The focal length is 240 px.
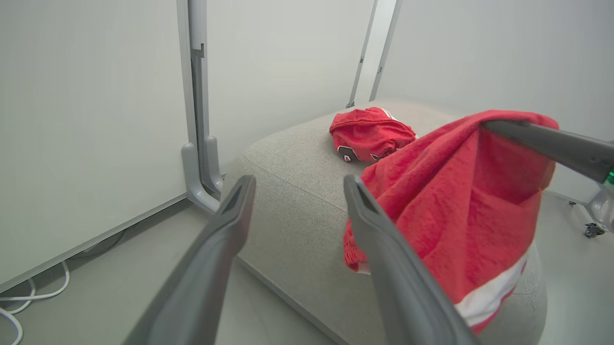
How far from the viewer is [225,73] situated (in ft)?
2.259

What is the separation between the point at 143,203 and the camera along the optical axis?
621 millimetres

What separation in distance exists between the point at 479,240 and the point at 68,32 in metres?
0.645

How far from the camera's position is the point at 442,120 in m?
0.733

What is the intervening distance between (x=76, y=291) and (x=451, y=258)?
2.440 feet

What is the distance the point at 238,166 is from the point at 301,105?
688 mm

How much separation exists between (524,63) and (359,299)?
1.255m

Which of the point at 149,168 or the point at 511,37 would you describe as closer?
the point at 149,168

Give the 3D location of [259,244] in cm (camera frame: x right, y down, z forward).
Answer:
(-9.2, 15.2, 45.2)

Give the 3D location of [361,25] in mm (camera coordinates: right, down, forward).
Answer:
(290, -747, 1240)

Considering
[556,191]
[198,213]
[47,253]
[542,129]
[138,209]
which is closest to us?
[542,129]

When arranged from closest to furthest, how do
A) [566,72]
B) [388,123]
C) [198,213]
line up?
[388,123] → [198,213] → [566,72]

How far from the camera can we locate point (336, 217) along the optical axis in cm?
35.5

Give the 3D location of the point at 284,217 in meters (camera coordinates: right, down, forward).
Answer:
(-0.038, 0.088, 0.397)

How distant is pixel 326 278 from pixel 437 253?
0.245 m

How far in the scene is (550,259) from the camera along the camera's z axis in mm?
767

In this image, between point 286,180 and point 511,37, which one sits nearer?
point 286,180

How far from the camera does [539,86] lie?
0.981 metres

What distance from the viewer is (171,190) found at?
0.685 metres

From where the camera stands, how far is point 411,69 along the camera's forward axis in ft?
4.177

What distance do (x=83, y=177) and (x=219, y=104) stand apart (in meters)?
0.379

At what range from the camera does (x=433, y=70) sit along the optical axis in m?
1.208

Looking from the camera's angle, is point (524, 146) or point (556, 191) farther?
point (556, 191)
